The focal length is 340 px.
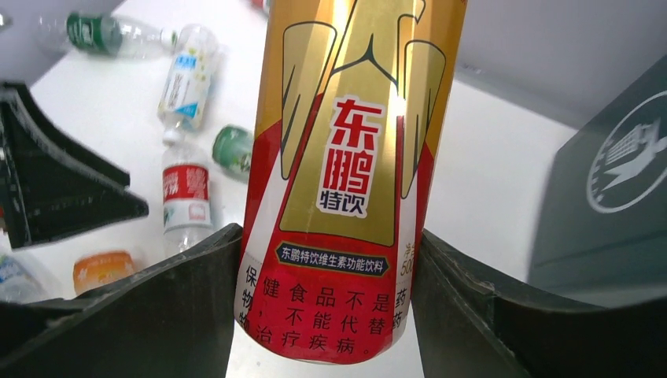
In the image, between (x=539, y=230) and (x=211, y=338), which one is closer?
(x=211, y=338)

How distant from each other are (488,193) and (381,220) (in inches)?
19.07

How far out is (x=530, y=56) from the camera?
55.6cm

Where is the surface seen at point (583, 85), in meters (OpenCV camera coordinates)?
(0.419, -0.169, 0.558)

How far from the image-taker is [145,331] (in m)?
0.068

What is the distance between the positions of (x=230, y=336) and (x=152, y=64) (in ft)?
2.020

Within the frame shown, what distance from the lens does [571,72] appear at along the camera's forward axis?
21.54 inches

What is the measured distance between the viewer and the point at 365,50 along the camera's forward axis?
9.3cm

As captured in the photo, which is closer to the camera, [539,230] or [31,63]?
[539,230]

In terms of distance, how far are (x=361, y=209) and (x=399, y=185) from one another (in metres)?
0.014

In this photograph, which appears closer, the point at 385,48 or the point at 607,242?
the point at 385,48

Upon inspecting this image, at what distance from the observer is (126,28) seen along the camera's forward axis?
1.881ft

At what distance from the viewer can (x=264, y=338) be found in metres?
0.114

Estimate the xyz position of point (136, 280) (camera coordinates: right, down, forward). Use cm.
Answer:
(-4.7, 2.3, 8.2)

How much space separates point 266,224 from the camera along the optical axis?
10.7cm

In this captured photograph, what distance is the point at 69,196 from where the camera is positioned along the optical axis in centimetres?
23.6

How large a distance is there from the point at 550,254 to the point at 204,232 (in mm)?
447

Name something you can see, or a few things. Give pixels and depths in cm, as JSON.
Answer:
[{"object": "dark green bin", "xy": [606, 205], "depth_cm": 35.2}, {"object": "gold-and-red labelled plastic bottle", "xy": [346, 181], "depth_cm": 10.1}]
